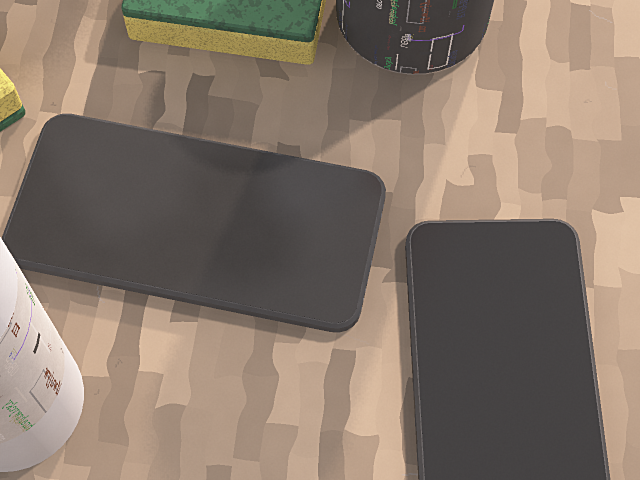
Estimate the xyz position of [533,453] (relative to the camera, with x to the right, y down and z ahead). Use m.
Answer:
(0.085, 0.085, 0.446)

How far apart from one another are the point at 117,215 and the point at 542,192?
0.622 ft

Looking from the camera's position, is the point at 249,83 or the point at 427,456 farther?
the point at 249,83

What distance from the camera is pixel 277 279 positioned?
47.7 centimetres

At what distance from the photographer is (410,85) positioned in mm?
528

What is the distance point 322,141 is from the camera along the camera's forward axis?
1.689 ft

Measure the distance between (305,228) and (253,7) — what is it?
0.109 meters

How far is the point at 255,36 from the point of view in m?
0.517

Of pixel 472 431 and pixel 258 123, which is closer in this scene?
pixel 472 431

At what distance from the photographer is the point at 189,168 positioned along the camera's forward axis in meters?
0.499

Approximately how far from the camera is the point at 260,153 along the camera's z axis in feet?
1.648

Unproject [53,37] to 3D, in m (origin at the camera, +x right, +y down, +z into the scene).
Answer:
(-0.128, -0.097, 0.538)

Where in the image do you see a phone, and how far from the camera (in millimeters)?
(198,221), 488 millimeters

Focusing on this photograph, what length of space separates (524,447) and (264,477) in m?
0.105

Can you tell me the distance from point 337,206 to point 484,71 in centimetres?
10.4

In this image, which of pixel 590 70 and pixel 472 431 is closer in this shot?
pixel 472 431

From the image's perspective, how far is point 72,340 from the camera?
1.553 ft

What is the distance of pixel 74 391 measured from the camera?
44.5 cm
